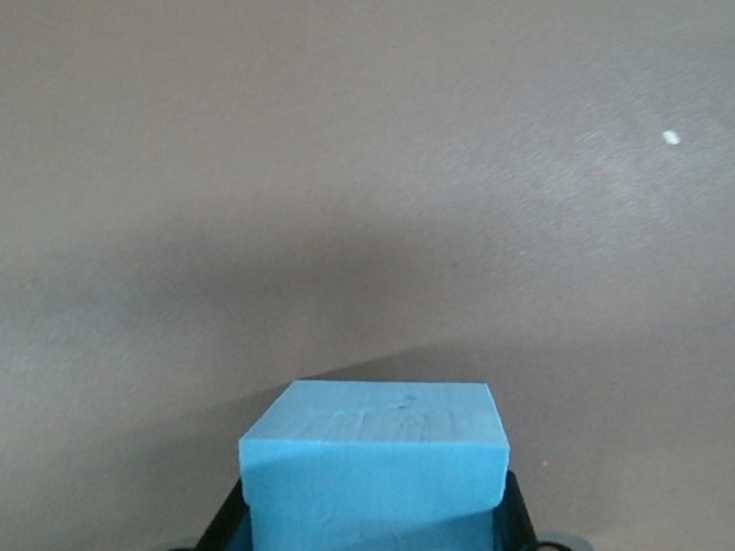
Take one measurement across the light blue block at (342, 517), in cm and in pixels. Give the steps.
True size ≈ 5.2 cm
Endpoints: (253, 517), (490, 517)
Size in the image = 490 - 253 = 237 px
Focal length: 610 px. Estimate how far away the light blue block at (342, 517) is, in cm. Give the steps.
Depth = focal length * true size / size in the image = 610 * 5.2 / 237 = 13.4 cm
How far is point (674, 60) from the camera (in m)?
0.183
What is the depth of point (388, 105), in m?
0.186
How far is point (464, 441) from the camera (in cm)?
13.4
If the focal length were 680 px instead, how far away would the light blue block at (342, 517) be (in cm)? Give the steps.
Depth = focal length * true size / size in the image = 680 * 5.2 / 237 = 14.9 cm
